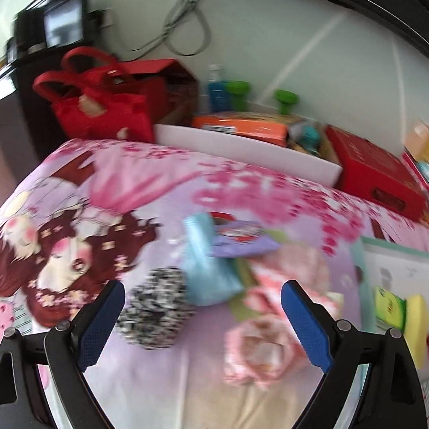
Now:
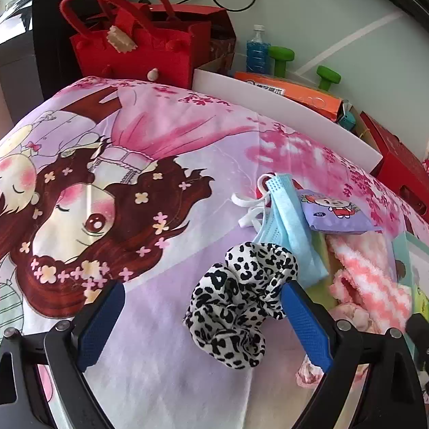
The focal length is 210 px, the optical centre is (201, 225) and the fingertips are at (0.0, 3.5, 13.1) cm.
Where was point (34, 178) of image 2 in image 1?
[35, 234]
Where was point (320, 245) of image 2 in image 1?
[239, 267]
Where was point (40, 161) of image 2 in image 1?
[38, 221]
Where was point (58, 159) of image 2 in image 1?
[51, 219]
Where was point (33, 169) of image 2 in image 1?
[34, 228]
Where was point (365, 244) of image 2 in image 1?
[285, 260]
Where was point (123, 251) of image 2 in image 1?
[96, 283]
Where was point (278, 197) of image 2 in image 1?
[192, 235]
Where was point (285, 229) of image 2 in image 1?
[197, 259]
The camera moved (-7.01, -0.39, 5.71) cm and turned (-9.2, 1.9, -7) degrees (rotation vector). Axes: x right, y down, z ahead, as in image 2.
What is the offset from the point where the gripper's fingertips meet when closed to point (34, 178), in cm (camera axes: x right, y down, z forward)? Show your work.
Match in image 1: (35, 234)
Lens distortion: too large to triangulate
Estimated depth ≈ 16.5 cm
Right of the camera ≈ -17.6 cm
Down from the camera ≈ -5.0 cm
Offset = (right, down, depth) − fingertips = (-17.6, -5.0, 16.5) − (0.0, 3.5, 13.1) = (-17.6, -8.5, 3.4) cm
Is that point where the fingertips would close? no
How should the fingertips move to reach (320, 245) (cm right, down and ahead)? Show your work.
Match in image 1: (239, 267)
Lens distortion: too large to triangulate
Estimated depth ≈ 14.7 cm
Right of the camera ≈ 9.5 cm
Down from the camera ≈ 1.6 cm
Offset = (right, down, depth) − fingertips = (9.5, 1.6, 14.7) − (0.0, 3.5, 13.1) = (9.5, -1.9, 1.6) cm
Is that point where the fingertips would close? no
